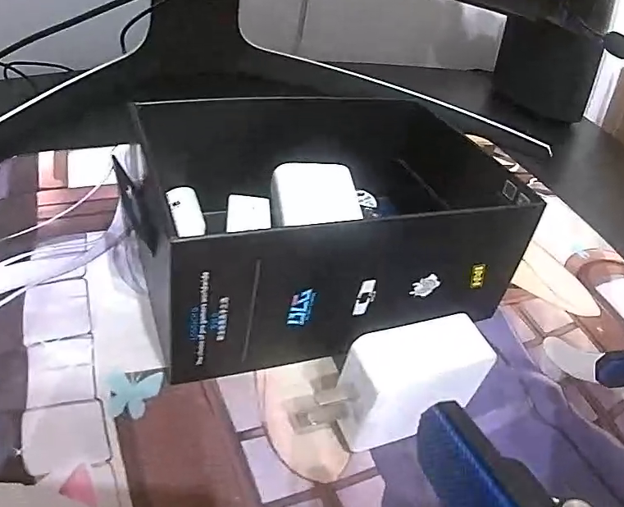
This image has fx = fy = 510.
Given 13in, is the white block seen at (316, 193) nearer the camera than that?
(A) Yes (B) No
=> (A) Yes
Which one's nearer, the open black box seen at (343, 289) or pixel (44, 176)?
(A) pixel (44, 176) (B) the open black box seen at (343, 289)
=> (B) the open black box seen at (343, 289)
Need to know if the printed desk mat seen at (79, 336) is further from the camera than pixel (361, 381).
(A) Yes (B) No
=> (A) Yes
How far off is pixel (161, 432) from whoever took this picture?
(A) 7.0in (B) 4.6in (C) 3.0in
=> (A) 7.0in
